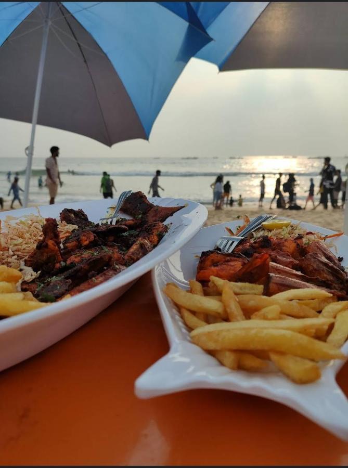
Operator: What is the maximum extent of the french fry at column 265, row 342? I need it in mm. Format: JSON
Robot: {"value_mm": 85}
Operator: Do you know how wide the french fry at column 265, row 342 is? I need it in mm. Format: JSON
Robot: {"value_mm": 11}
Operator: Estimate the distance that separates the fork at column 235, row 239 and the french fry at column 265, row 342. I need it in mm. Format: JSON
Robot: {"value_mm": 182}
